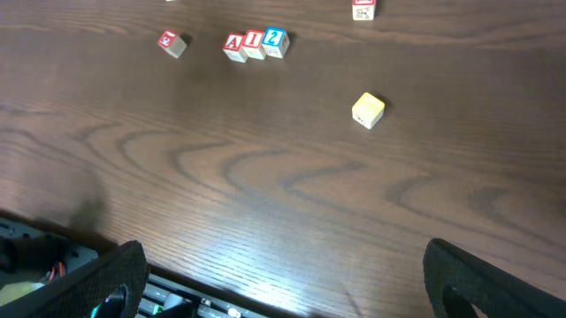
Estimate how far from the lens the point at <411, 277> is. [m]
0.327
Camera-to-point at <123, 144> range in m?
0.489
Looking at this photo, what's the depth of the point at <328, 56> in m?
0.425
Give me the range from the camera to the point at <245, 74>. [m]
0.456
How far is the point at <406, 285> from me, looking through this camera in m?
0.327
distance camera the point at <363, 152>
[m]
0.377
